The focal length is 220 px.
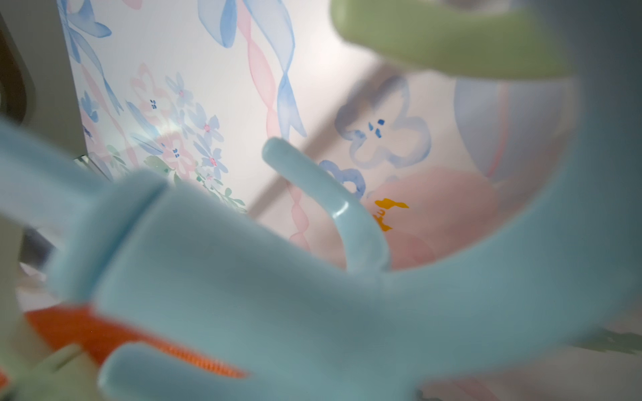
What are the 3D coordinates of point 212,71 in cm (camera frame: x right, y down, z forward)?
(-10.6, -13.6, 25.3)

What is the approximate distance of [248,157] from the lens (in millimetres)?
290

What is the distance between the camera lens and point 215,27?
222mm

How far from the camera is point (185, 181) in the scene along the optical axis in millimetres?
423

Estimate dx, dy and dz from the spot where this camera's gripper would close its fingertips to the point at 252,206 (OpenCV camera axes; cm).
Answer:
(-8.4, -4.3, 24.7)

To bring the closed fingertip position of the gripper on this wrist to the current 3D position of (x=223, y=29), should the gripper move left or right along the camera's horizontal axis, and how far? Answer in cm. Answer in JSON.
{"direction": "left", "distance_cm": 8.1}

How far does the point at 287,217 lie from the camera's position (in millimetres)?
307

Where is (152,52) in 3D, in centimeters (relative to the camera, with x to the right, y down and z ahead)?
(-20.0, -18.1, 29.2)

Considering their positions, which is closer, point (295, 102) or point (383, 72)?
point (383, 72)

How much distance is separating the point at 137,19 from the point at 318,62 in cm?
26.2

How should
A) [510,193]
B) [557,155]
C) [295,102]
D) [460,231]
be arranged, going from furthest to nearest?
[295,102] > [460,231] > [510,193] > [557,155]

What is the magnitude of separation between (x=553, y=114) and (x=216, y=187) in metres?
0.378

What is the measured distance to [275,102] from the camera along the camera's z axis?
0.739 ft

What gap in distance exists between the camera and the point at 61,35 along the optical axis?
39.4 centimetres

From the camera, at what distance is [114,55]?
1.127 feet

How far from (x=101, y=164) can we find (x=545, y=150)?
89.0cm

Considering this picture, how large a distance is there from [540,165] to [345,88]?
5.33 inches

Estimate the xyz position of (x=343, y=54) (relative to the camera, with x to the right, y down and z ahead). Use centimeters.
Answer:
(2.8, -10.3, 16.9)

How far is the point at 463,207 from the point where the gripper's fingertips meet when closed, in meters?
0.151

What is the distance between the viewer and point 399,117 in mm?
168

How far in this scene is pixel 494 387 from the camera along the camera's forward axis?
245mm

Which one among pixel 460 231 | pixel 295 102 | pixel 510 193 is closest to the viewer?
pixel 510 193

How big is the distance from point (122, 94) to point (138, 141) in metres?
0.088

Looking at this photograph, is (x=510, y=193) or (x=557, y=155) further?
(x=510, y=193)

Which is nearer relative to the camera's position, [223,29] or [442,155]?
[442,155]

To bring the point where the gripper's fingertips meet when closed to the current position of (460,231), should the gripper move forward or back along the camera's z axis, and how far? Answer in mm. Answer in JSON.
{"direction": "forward", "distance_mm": 88}

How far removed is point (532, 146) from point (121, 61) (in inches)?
19.44
